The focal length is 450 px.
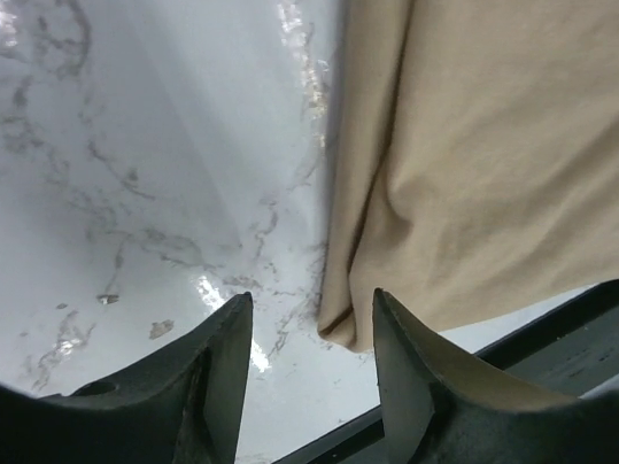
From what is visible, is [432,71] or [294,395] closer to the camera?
[432,71]

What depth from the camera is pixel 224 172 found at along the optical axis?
0.14 m

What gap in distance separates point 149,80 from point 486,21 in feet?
0.32

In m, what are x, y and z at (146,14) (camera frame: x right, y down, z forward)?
(-0.040, -0.054, 0.113)

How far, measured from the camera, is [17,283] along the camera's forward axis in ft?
0.46

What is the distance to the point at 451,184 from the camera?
17.2 cm

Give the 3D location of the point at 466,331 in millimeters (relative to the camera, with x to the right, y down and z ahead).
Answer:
(91, 58, 257)

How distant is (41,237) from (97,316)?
0.04 m

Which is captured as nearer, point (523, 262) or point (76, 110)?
point (76, 110)

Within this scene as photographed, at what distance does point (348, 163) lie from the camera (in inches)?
5.98

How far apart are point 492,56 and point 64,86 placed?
0.411 ft

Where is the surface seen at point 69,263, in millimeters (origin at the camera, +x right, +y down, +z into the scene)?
(-76, 10, 143)

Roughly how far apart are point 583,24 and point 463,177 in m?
0.06

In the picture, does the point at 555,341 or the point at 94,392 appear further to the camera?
the point at 555,341

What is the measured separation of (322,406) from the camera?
24.6 cm

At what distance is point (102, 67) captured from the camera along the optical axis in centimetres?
11.5

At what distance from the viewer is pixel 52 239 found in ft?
0.45

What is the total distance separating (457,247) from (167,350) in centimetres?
13.0

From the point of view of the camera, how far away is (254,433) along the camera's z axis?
0.24m

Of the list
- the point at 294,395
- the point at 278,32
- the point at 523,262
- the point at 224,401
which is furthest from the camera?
the point at 294,395

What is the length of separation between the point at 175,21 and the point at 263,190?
0.06m

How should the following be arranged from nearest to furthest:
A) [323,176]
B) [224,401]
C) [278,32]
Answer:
[224,401], [278,32], [323,176]

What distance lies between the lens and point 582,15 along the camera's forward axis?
0.481 ft
